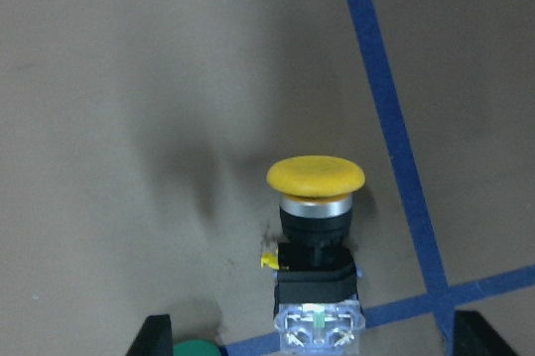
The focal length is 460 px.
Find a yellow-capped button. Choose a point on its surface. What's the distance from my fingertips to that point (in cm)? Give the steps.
Where the fingertips would meet: pixel (308, 323), depth ≈ 16.0 cm
Yellow-capped button: pixel (308, 176), depth ≈ 16.6 cm
Forward = object depth - fingertip depth = 16.6 - 16.0 = 0.6 cm
Right of the fingertips ≈ 0.0 cm
Down from the fingertips ≈ -5.1 cm
Straight-line distance = sqrt(forward^2 + right^2 + down^2) = sqrt(0.6^2 + 0.0^2 + (-5.1)^2) = 5.1 cm
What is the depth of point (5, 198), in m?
0.20
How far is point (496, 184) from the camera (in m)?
0.20
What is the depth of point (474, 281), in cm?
20.6
